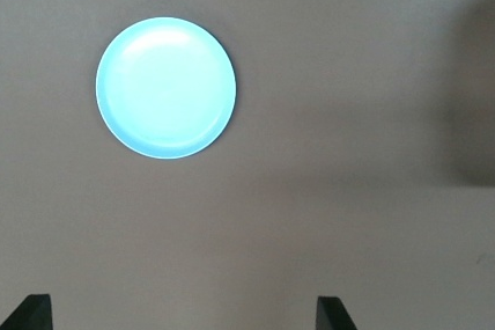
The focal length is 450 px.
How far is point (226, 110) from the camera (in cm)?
59.8
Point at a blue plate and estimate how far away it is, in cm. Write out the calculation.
Pixel: (165, 87)
Edge pixels: (165, 17), (165, 159)
Size in pixels = 159 - 17 = 142 px
True size ≈ 18.5 cm
Depth = focal length * true size / size in pixels = 450 * 18.5 / 142 = 58.6 cm
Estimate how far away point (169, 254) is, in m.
0.661
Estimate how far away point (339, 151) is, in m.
0.616
